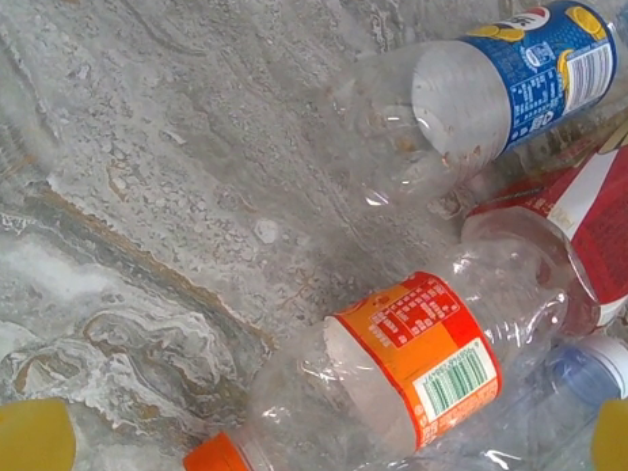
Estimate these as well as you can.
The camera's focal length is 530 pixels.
Robot, how far are your fingertips from the white ribbed cap seen at (605, 348)?
203 mm
What translation of the gripper, in its own frame, lands the fingertips on the blue-labelled bottle seen at (423, 113)?
33 mm right; 27 mm up; 124 mm forward
Does the direction the gripper faces take it within 40 mm of the orange-label bottle seen at (427, 344)? Return a boolean.
false
How far past the fingertips, in the pointing direction, is the orange-label bottle seen at (427, 344)?
85 mm
